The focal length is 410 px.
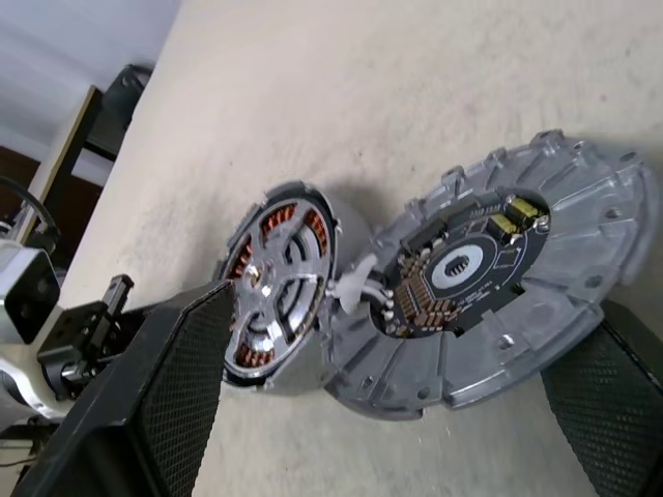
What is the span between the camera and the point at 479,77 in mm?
172

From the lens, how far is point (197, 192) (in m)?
0.36

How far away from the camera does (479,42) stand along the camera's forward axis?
7.05 inches

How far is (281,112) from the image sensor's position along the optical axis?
29.5 centimetres

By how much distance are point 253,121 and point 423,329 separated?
0.858 feet

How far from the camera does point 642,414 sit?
6.3 cm

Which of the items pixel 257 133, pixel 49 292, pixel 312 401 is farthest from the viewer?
pixel 257 133

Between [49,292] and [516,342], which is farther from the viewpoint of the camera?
[49,292]

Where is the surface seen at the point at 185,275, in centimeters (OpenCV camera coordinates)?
(-10.7, 2.0, 31.0)

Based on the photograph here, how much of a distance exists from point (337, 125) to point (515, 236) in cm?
15.0

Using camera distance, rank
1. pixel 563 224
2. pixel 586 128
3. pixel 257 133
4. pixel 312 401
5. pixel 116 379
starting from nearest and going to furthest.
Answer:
pixel 116 379 → pixel 563 224 → pixel 586 128 → pixel 312 401 → pixel 257 133

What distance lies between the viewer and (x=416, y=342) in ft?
0.35

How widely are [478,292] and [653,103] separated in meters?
0.08

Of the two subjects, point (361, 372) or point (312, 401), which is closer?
point (361, 372)

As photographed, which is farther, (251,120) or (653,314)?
(251,120)

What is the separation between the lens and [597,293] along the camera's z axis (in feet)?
0.25

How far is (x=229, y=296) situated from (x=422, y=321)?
0.05 meters

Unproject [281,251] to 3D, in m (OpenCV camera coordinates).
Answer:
(-0.020, 0.001, 0.183)

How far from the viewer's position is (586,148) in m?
0.10

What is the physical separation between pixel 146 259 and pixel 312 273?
0.900 feet

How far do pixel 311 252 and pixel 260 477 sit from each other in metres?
0.10

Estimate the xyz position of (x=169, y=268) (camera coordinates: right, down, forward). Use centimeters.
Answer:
(-13.0, 1.6, 33.8)

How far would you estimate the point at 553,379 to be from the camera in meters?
0.08
